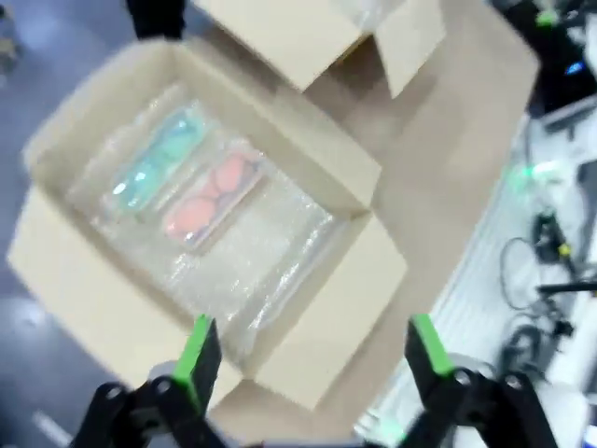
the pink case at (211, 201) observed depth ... 46.7 cm
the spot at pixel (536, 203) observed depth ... 83.8 cm
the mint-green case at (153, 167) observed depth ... 45.1 cm
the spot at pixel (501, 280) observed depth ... 75.7 cm
